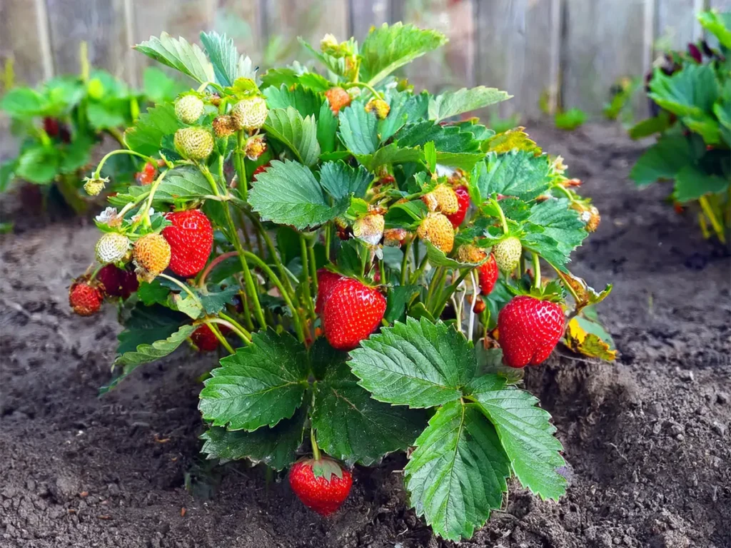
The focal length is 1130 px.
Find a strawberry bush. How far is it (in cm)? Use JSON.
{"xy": [351, 272], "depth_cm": 59.0}
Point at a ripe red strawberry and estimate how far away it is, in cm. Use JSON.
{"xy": [529, 330], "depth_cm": 57.9}
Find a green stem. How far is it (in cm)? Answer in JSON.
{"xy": [240, 251], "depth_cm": 59.6}
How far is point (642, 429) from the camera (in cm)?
67.2
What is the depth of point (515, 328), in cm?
58.1
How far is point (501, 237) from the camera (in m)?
0.552
